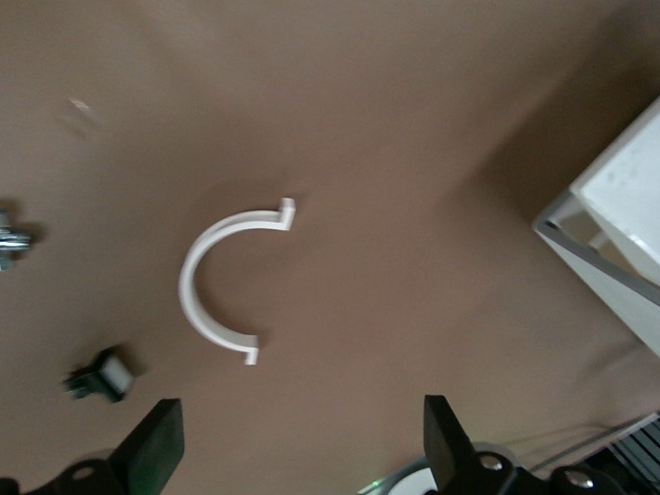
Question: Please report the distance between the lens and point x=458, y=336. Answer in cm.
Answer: 54.1 cm

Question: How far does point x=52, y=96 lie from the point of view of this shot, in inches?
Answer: 13.1 in

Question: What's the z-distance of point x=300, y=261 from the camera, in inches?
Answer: 17.5 in

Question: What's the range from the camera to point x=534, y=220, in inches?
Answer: 19.0 in

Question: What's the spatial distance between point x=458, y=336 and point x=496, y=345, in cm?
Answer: 6.6 cm

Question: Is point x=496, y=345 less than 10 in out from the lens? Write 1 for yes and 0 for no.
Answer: 0

